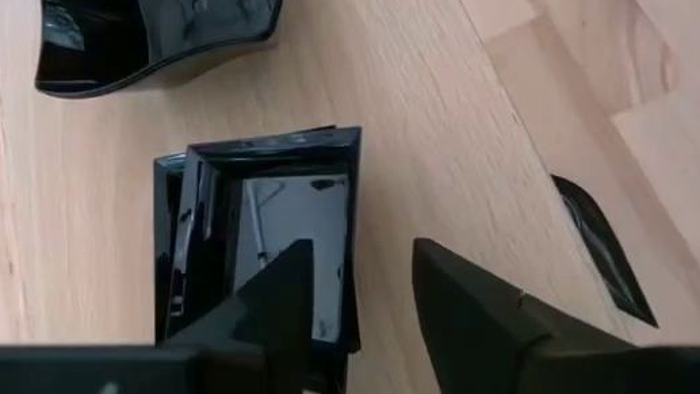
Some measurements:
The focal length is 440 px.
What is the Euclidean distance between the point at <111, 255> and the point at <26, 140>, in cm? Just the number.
7.2
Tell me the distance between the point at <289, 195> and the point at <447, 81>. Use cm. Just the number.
6.1
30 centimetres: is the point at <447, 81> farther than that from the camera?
no
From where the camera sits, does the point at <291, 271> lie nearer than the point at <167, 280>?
yes
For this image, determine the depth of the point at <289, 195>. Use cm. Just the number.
12.1
